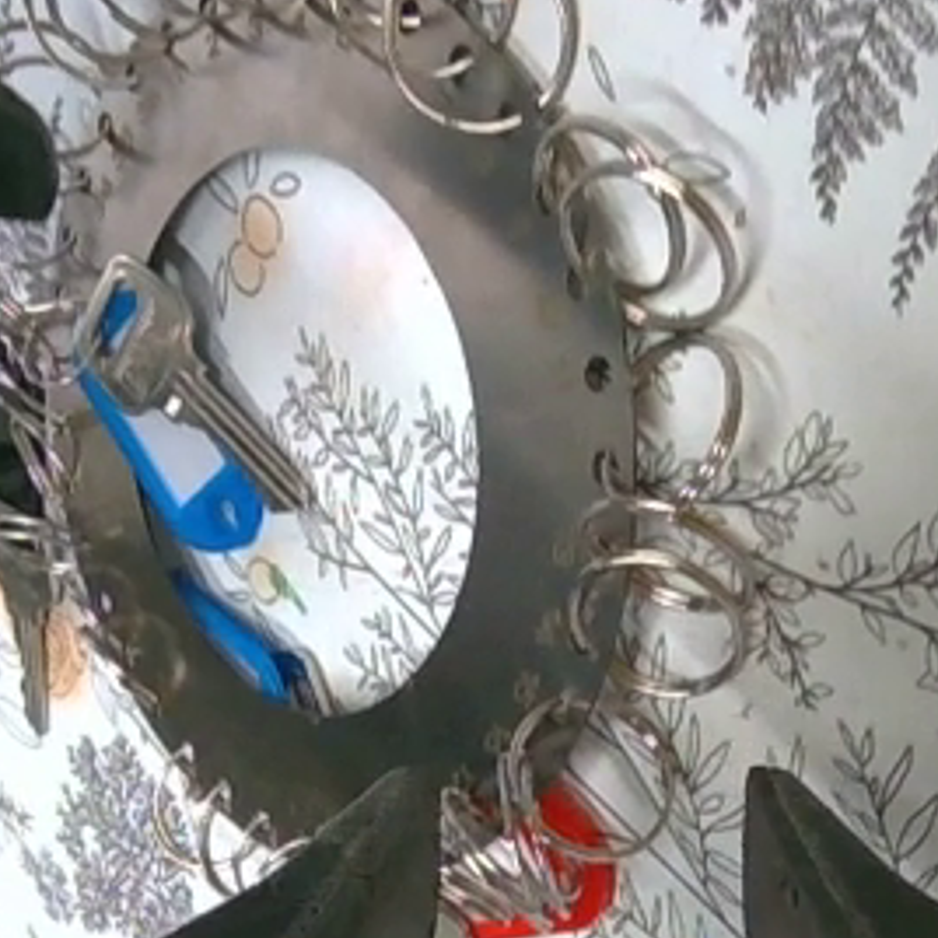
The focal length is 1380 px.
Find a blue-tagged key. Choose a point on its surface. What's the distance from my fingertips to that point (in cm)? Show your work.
Where the fingertips would meet: pixel (587, 798), depth ≈ 14.9 cm
Blue-tagged key: pixel (204, 456), depth ≈ 23.1 cm
Forward = object depth − fingertip depth = 23.1 − 14.9 = 8.2 cm
Right of the fingertips ≈ -6.5 cm
Down from the fingertips ≈ -4.7 cm
Total distance = √(forward² + right² + down²) = √(8.2² + (-6.5)² + (-4.7)²) = 11.5 cm
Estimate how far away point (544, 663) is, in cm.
18.4
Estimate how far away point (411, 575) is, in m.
0.21
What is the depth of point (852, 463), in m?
0.16
